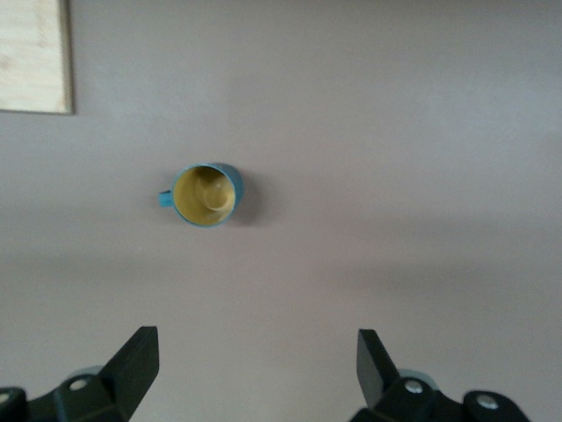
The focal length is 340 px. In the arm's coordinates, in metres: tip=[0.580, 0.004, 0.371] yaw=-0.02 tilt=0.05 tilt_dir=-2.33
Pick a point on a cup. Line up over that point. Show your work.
Cup: pixel (205, 193)
Spot straight below the gripper: (281, 214)
Gap right in the image ≈ -0.117 m
Gap up in the image ≈ 0.034 m
Image right, in the arm's axes = (cos(yaw), sin(yaw)) = (cos(-0.02), sin(-0.02)) = (1.000, -0.020)
Image up, in the arm's axes = (-sin(yaw), cos(yaw)) = (0.020, 1.000)
Move = gap right × image right + gap up × image up = -0.117 × (1.000, -0.020) + 0.034 × (0.020, 1.000) = (-0.116, 0.036) m
Target = tip + move = (0.580, 0.004) + (-0.116, 0.036) = (0.464, 0.040) m
Distance to move = √((-0.116)² + 0.036²) = 0.121 m
Lined up before moving (within 0.02 m)? 0.121 ≥ 0.02, so no
